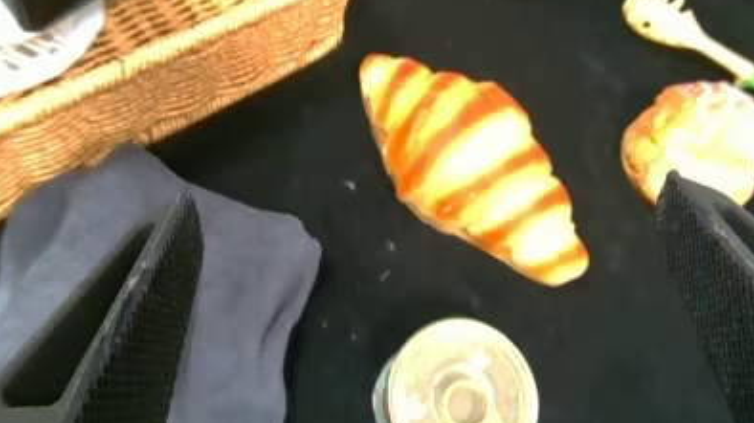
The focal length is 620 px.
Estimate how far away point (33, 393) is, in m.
0.080
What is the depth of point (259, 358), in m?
0.263
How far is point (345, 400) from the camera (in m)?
0.278
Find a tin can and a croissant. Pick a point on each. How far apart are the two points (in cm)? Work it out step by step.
Tin can: pixel (456, 402), depth: about 25.6 cm
Croissant: pixel (477, 165), depth: about 29.8 cm
Gap across the image: about 10.3 cm
Depth gap = 29.8 - 25.6 = 4.2 cm
Distance = sqrt(gap across the image^2 + depth gap^2) = sqrt(10.3^2 + 4.2^2) = 11.1 cm
